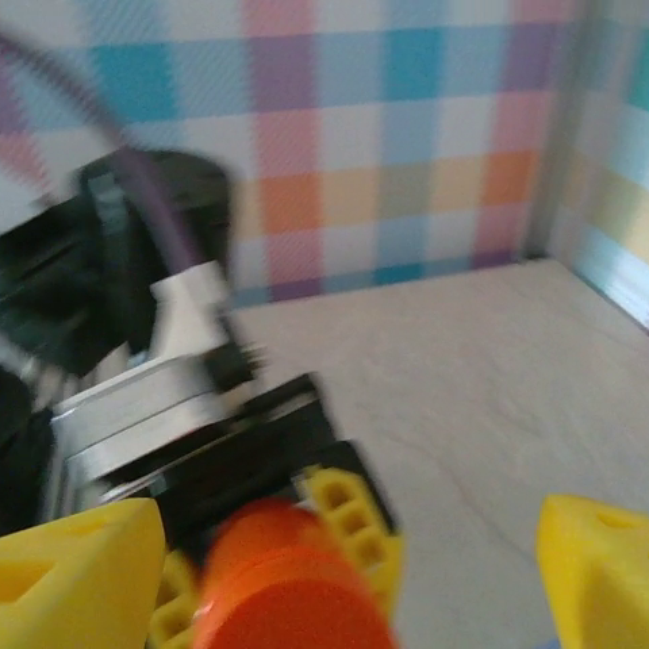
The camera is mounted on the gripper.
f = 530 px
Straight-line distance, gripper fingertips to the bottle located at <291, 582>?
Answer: That's about 34 millimeters.
